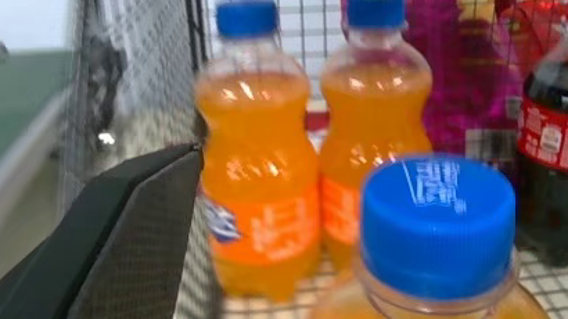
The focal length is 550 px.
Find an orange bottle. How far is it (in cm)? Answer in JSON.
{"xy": [376, 79], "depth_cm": 27.2}
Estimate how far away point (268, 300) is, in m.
0.30
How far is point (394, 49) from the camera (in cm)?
27.9
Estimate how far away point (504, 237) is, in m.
0.10
